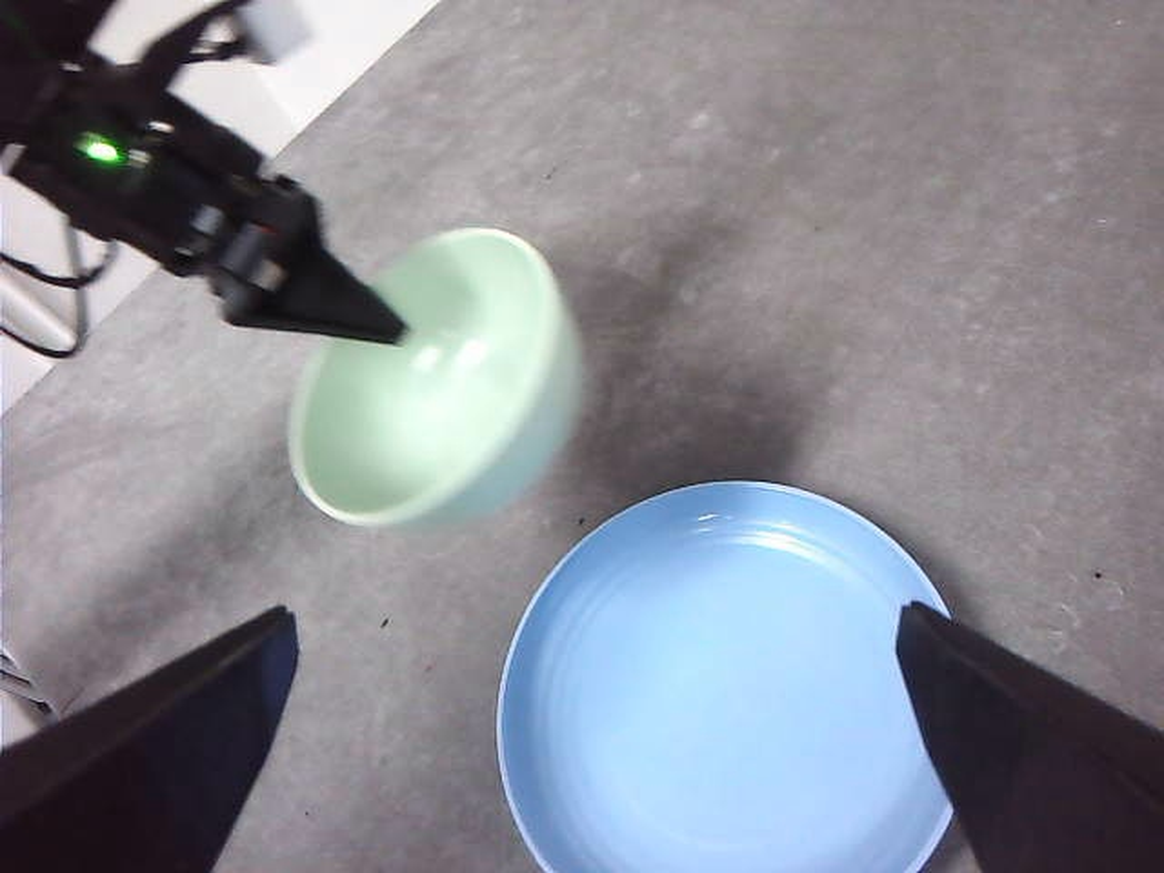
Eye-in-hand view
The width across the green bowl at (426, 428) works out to 13.2 cm.
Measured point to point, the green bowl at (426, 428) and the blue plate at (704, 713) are 18.2 cm apart.
